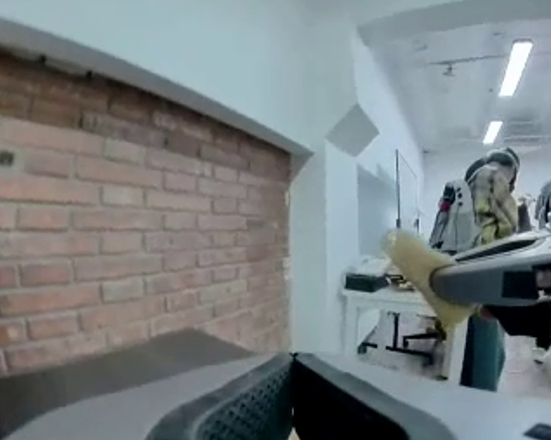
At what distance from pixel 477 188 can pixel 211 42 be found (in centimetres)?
127.4

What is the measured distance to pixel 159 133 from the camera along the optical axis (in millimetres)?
713

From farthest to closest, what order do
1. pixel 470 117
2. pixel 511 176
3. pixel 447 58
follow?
pixel 470 117
pixel 447 58
pixel 511 176

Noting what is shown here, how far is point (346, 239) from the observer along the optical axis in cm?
130.8

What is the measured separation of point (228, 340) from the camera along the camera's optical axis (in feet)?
2.953

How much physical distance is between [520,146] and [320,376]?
606.4cm

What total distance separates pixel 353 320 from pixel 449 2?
1.630 m

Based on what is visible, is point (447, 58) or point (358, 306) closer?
point (358, 306)

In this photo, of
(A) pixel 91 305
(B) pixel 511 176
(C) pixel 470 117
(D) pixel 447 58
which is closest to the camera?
(A) pixel 91 305

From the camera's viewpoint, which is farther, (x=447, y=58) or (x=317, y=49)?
(x=447, y=58)

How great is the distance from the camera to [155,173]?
706 mm

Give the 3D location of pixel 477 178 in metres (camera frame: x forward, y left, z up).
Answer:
(1.065, -0.975, 0.208)

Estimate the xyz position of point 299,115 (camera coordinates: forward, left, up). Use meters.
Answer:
(1.101, -0.104, 0.459)

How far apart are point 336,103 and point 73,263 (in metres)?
1.161

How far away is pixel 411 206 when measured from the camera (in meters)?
2.497

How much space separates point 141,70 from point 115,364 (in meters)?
0.675

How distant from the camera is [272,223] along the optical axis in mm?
1139

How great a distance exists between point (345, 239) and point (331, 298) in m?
0.313

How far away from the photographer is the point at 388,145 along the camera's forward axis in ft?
8.020

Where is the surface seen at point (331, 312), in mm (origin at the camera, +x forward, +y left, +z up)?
(1140, -252, -423)

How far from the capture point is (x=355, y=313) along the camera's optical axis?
118.6 cm

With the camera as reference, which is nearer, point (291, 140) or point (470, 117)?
point (291, 140)

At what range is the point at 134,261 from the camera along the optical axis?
648mm
